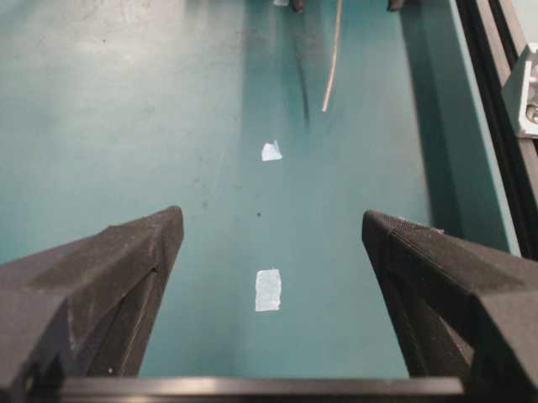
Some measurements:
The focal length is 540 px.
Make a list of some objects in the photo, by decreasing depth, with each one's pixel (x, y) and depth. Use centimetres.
1. white tape piece: [270, 152]; 25.6 cm
2. white tape piece: [268, 282]; 21.7 cm

